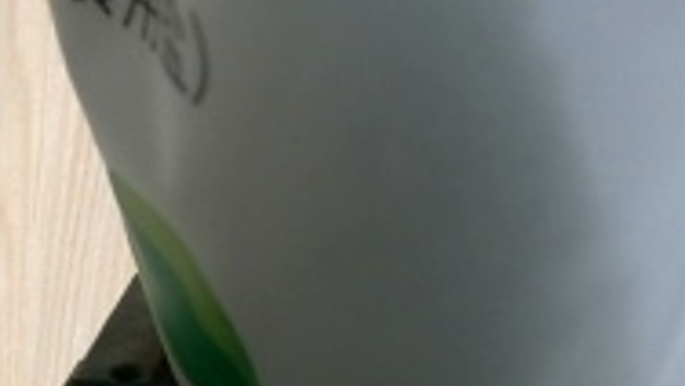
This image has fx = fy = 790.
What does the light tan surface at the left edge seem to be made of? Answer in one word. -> Wood
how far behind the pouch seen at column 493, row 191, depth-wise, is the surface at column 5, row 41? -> Approx. 6.3 in.
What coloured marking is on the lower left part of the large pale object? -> A curved green design
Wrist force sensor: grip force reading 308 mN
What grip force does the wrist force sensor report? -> The wrist force sensor reports a grip force of 308 mN.
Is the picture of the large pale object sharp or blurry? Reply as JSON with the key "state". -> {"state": "blurry"}
